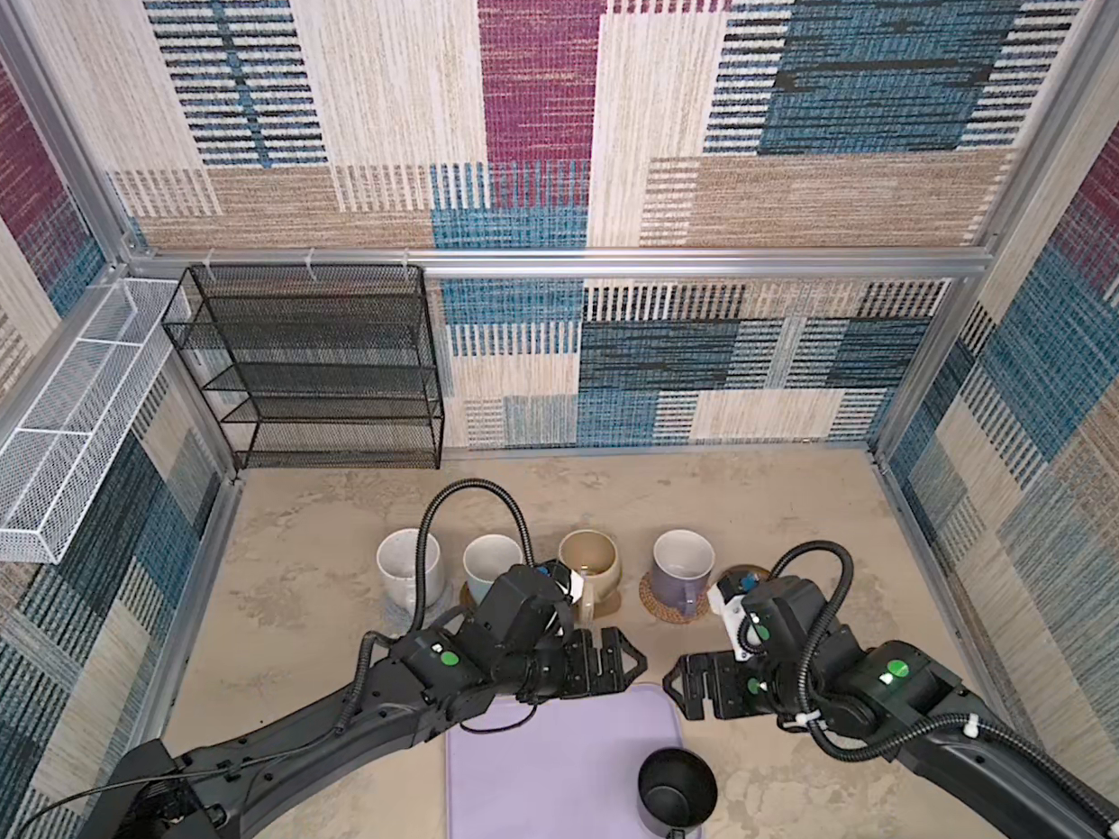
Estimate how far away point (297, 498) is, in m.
1.17
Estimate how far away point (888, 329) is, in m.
1.08
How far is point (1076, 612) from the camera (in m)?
0.83
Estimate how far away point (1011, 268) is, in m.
0.93
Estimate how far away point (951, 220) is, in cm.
94.2
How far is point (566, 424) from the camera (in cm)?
121.9
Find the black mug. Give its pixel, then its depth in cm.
(677, 788), 83.8 cm
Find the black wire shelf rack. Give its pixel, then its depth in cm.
(296, 366), 111.5 cm
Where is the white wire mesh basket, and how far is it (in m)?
(87, 399), 0.814 m
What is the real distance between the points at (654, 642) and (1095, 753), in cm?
53.7
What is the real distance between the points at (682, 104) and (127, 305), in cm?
76.4
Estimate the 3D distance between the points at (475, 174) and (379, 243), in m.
0.17
